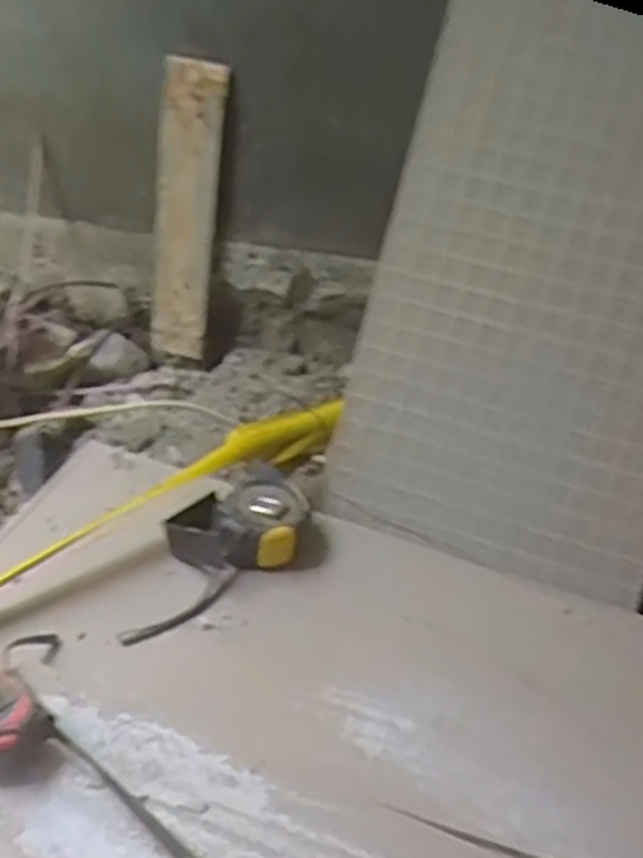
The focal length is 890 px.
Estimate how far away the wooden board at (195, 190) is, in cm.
107.8
